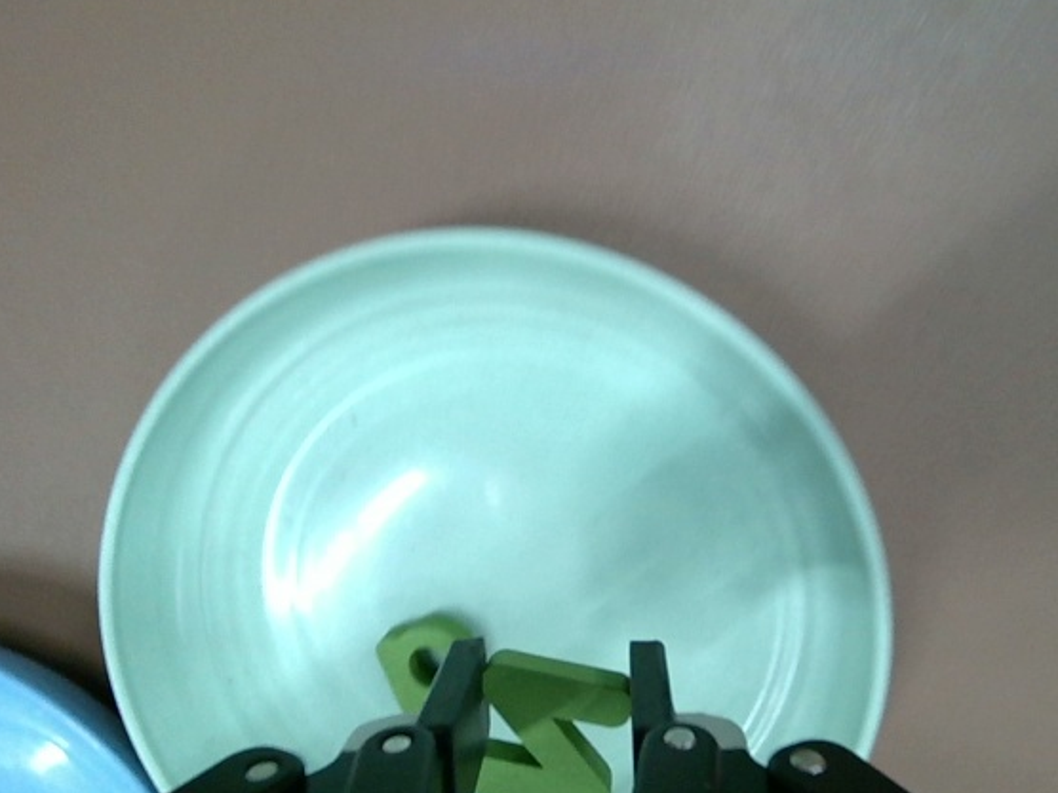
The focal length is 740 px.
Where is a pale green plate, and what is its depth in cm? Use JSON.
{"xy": [510, 432], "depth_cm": 19.5}
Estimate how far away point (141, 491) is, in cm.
18.4
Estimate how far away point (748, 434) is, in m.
0.182
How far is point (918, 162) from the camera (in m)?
0.183
